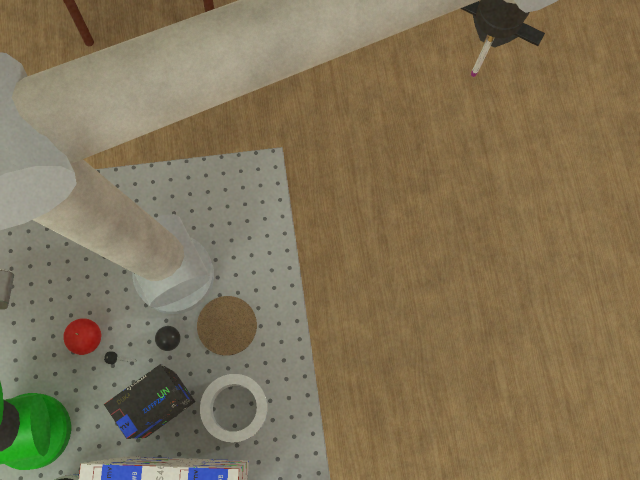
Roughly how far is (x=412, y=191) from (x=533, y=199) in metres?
0.36

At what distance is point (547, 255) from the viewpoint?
2132mm

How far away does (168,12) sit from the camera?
7.452 feet

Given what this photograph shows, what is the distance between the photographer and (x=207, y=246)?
130.8 centimetres

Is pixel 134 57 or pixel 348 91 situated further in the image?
pixel 348 91

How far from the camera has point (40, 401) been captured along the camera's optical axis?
110.9 centimetres

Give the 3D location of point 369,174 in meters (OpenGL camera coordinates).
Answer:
(0.147, 0.195, -2.168)

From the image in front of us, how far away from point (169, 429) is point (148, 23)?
4.784 ft

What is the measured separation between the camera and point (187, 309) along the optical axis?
1257mm

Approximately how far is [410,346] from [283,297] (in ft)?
2.75

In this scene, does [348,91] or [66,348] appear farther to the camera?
[348,91]

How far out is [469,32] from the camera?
7.572 feet

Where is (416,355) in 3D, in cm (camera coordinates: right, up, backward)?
(27.0, -32.3, -203.7)

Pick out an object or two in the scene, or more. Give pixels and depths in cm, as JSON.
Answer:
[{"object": "box", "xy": [149, 403], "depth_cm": 107.8}, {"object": "ball", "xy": [167, 338], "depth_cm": 122.1}]

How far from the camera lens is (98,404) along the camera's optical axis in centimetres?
122.9

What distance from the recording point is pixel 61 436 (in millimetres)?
1179

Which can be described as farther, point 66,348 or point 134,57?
point 66,348

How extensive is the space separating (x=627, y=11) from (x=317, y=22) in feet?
6.70
